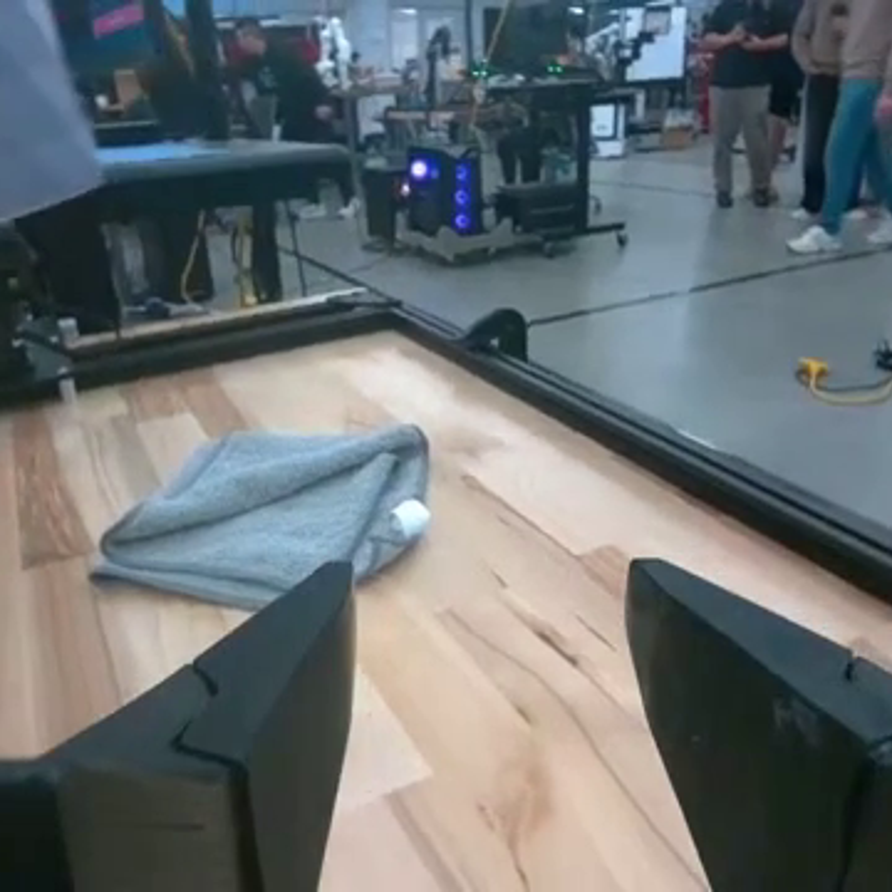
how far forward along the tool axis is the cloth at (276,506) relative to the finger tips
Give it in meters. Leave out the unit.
0.326

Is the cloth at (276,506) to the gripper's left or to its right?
left

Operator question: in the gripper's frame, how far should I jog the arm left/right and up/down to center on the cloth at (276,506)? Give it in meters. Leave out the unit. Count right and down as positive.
-0.090, 0.138

